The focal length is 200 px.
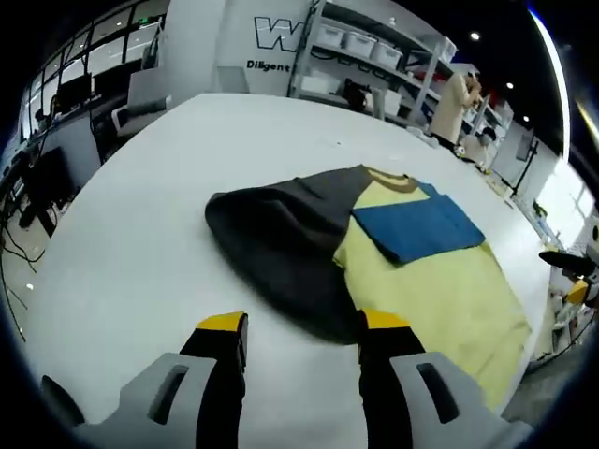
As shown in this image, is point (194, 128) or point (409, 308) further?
point (194, 128)

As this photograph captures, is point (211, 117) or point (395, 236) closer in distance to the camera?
point (395, 236)

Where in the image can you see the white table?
(121, 243)

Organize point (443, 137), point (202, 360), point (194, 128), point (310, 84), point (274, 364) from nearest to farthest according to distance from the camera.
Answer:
point (202, 360) → point (274, 364) → point (194, 128) → point (443, 137) → point (310, 84)

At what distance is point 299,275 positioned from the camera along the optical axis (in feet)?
0.510

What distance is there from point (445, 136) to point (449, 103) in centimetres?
31.0

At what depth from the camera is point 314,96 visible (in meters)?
1.914

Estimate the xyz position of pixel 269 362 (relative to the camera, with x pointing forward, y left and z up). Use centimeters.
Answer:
(10.8, 2.3, -9.2)

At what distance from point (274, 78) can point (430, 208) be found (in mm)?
2470

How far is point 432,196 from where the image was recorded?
0.343 metres

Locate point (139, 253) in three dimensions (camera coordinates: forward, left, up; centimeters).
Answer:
(13.6, 15.2, -2.7)

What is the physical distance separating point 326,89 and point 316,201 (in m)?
1.986

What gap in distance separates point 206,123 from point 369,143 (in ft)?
1.408

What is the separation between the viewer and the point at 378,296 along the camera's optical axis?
0.522 ft

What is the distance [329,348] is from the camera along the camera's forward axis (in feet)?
0.405

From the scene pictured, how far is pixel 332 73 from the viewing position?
2004 millimetres

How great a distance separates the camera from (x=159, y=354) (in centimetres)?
8.7

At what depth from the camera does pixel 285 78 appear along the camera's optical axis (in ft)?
6.421
